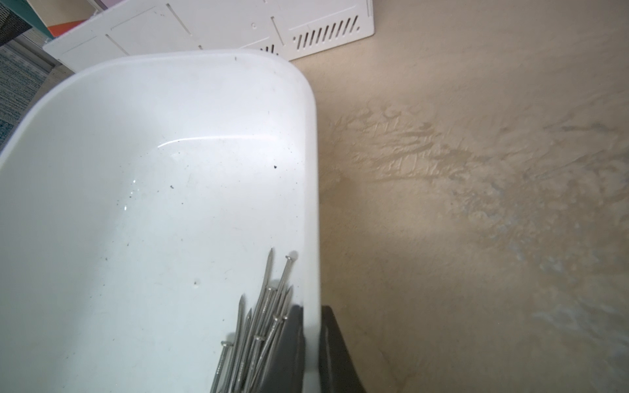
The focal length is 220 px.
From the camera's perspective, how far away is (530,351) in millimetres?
97

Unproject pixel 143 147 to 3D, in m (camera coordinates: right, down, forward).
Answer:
(-0.146, -0.039, 0.192)

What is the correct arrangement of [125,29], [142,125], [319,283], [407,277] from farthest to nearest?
1. [125,29]
2. [142,125]
3. [407,277]
4. [319,283]

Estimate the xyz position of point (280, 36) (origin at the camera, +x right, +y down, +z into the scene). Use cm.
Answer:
(-2.8, -13.6, 20.2)

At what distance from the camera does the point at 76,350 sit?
0.145m

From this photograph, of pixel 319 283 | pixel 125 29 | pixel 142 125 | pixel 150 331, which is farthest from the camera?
pixel 125 29

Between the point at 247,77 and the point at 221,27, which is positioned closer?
the point at 247,77

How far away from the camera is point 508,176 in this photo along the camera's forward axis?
125mm

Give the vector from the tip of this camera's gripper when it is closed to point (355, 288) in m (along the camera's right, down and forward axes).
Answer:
(0.026, 0.001, 0.034)

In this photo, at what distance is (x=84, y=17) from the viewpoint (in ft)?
0.705

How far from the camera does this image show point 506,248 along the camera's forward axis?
0.113m

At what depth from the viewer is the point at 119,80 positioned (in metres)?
0.162

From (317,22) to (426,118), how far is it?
0.122 meters

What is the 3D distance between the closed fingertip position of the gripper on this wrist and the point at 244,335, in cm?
6.3

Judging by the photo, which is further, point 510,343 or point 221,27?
point 221,27

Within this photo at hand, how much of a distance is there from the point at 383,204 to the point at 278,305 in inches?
3.49

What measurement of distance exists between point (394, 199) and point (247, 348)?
0.123 m

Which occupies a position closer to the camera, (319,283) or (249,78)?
(319,283)

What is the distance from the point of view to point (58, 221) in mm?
151

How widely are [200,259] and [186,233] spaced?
0.024m

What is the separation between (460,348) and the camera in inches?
4.13

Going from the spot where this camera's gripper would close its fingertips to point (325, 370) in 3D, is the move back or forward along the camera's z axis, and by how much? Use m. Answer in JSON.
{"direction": "back", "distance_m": 0.029}

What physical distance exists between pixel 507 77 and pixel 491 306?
5.35 inches

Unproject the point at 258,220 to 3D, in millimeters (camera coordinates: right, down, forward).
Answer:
(-39, 18, 163)

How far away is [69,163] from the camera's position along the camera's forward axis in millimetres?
156

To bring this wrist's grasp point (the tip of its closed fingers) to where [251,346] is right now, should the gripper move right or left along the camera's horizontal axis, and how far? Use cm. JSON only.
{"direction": "left", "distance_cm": 3.6}

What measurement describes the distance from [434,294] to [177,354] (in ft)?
0.512
